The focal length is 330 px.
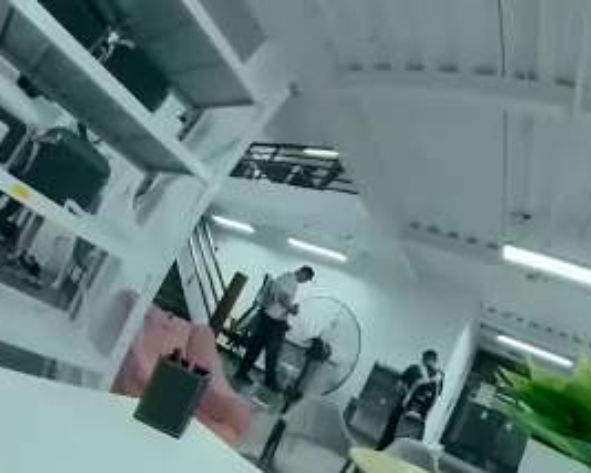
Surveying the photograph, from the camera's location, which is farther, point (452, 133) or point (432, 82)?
point (452, 133)

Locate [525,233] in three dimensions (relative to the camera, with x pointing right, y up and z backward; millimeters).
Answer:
(2151, 138, -2741)

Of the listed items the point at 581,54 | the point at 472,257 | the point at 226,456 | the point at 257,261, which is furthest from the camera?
the point at 257,261

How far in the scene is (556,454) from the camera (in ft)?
0.471

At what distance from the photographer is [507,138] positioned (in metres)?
2.109

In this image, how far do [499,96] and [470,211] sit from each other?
5.113ft

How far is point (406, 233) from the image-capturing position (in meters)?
3.888

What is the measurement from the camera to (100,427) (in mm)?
429

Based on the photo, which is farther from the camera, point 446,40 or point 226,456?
point 446,40

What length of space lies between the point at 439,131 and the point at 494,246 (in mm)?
1553

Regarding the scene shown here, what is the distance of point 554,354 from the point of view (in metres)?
3.388

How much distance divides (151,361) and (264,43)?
6.728ft

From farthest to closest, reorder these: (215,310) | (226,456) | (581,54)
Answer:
(215,310), (581,54), (226,456)

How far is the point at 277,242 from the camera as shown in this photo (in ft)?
19.229

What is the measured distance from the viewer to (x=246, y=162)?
6601 millimetres

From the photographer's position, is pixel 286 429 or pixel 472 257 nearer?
pixel 286 429

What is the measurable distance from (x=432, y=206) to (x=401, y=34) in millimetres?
1845

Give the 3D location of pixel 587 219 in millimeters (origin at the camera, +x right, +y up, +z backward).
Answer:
(2304, 282, -2102)

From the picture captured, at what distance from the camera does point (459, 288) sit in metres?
4.082

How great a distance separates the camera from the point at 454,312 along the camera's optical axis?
12.970ft

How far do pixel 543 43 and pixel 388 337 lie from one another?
375.5 cm

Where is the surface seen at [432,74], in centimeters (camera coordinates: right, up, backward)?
(82.2, 110.4, -206.0)

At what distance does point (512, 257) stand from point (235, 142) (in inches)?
90.71
